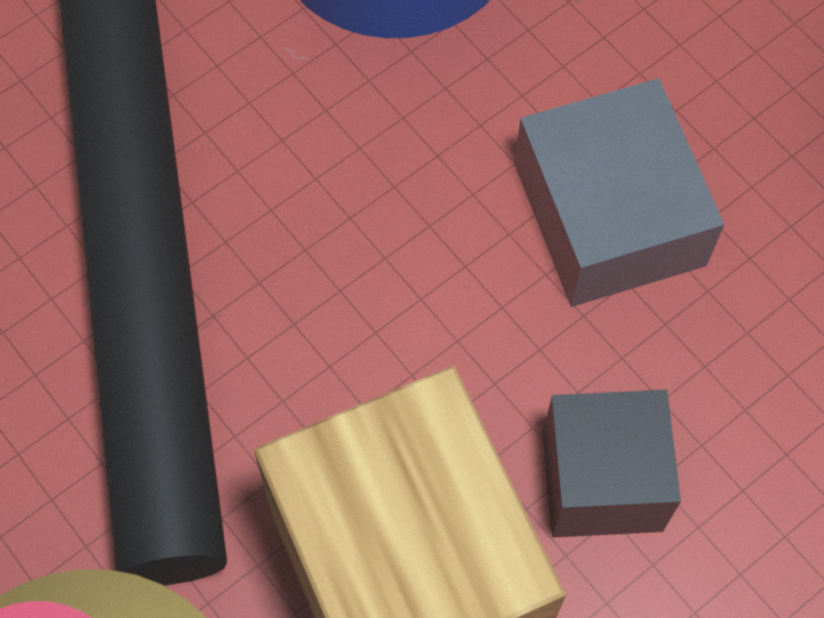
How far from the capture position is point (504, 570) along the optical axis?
1.035 feet

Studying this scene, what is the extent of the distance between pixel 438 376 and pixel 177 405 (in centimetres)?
6.8

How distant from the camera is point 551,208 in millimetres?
387

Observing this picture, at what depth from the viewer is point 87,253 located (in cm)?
38.3

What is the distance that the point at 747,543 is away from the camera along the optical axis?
1.231ft

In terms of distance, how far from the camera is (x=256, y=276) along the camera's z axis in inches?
15.80

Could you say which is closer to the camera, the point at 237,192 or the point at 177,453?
the point at 177,453

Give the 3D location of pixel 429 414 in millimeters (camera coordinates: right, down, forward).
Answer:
(4, 22, 328)

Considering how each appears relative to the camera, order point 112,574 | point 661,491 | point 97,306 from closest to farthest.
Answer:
point 112,574 → point 661,491 → point 97,306

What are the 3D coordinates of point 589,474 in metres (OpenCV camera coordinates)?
(0.040, 0.037, 0.354)

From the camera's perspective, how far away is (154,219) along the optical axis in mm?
381

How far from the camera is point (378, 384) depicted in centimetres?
39.0

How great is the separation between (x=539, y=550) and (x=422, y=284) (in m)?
0.102

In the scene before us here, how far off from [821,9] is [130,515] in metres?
0.230

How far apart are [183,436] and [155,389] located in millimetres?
13

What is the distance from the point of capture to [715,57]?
42.7cm

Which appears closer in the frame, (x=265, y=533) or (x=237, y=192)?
(x=265, y=533)
